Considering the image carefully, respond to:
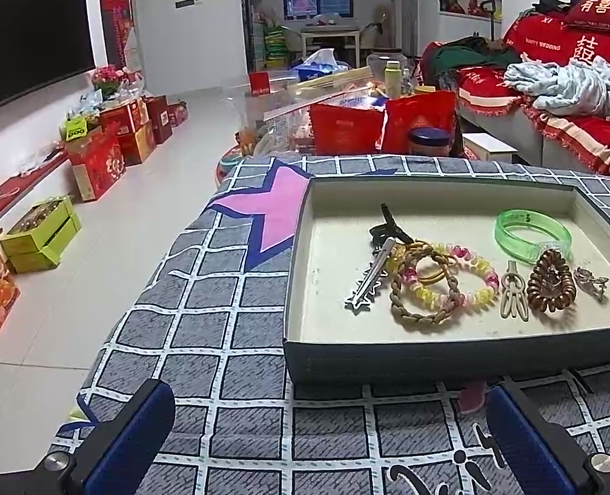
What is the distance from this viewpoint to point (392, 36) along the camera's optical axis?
17.053 feet

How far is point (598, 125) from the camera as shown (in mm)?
1056

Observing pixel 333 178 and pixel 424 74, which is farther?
pixel 424 74

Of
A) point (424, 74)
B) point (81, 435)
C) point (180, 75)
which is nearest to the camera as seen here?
point (81, 435)

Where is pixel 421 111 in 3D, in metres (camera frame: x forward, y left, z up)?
(0.780, -0.258, 0.313)

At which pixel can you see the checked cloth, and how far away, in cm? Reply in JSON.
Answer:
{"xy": [265, 472], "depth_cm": 15.7}

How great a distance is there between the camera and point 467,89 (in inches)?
81.25

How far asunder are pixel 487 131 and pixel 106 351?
7.278ft

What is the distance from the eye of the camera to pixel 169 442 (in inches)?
6.77

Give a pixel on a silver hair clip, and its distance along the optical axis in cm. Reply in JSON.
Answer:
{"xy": [374, 279], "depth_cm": 25.7}

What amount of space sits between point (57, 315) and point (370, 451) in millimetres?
1335

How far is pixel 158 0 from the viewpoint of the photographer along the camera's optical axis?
3.67m

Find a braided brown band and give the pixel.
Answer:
(423, 306)

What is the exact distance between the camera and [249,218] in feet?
1.21

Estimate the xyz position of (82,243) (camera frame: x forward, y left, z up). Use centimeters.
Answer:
(151.4, 103.0, 3.6)

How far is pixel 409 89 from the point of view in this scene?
3.559 feet

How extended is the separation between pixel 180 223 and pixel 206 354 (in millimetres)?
1443

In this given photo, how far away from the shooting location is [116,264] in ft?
4.43

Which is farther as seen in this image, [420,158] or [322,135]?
[322,135]

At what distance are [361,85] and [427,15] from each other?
4271mm
